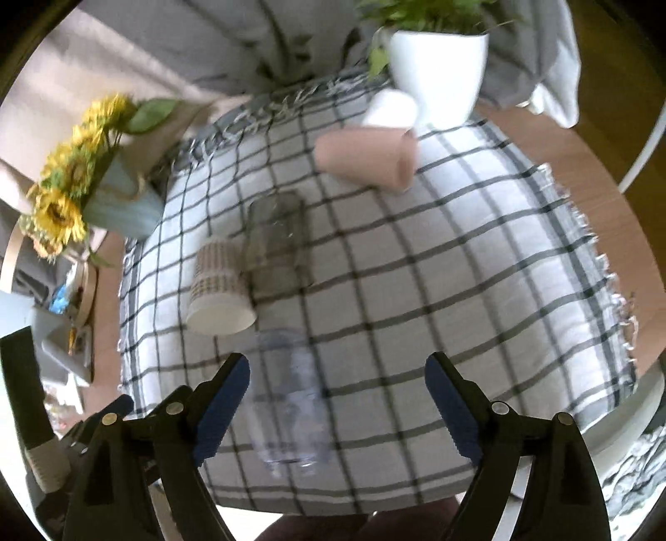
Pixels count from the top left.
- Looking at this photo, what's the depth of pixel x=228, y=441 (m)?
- 0.233 m
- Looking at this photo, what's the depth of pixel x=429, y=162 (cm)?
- 28.0 cm
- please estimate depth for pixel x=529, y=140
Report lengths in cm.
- 26.0 cm
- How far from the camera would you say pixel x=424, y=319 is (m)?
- 0.227 m
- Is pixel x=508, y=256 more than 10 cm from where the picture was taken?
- yes
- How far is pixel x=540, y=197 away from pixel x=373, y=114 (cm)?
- 23.0 cm
